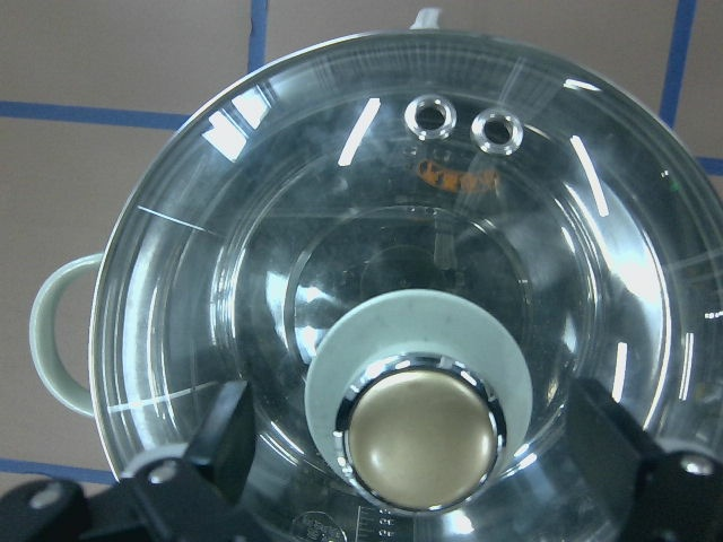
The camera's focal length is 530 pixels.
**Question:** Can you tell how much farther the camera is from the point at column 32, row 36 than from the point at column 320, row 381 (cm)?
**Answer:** 15.9 centimeters.

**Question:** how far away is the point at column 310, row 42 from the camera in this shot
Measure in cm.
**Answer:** 31.0 centimeters.

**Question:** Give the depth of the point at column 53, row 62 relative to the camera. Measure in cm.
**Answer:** 32.0 centimeters.

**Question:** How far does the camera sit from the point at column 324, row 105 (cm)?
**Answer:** 19.1 centimeters.

